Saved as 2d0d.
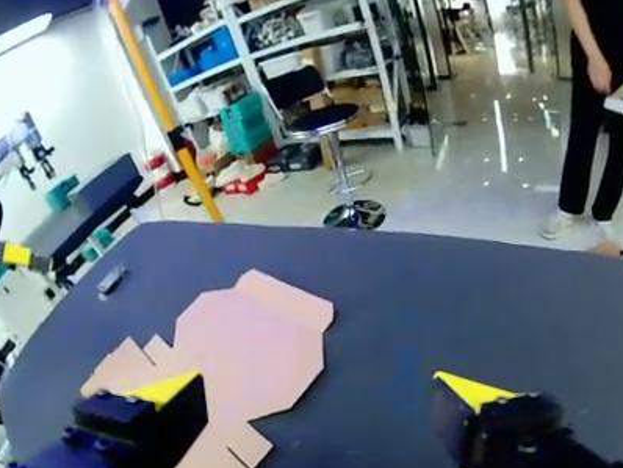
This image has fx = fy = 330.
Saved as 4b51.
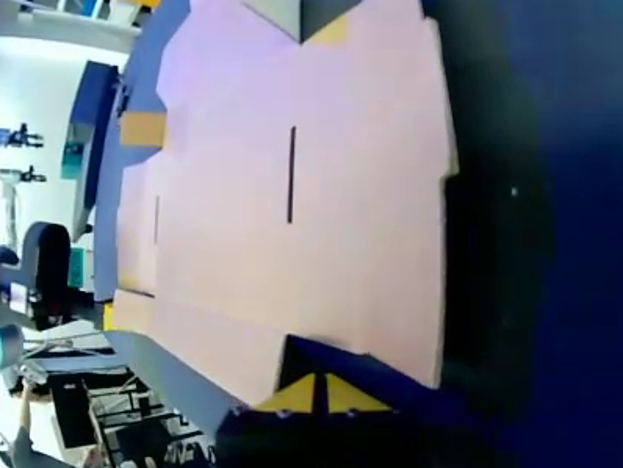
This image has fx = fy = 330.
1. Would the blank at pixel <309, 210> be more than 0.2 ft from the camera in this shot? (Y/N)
Y
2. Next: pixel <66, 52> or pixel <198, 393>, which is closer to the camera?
Closer: pixel <198, 393>
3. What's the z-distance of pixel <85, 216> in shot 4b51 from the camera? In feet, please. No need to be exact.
Estimated at 4 ft.
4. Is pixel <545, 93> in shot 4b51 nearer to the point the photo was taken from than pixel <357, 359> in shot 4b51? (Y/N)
Y
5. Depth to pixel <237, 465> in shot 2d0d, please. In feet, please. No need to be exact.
About 1 ft.
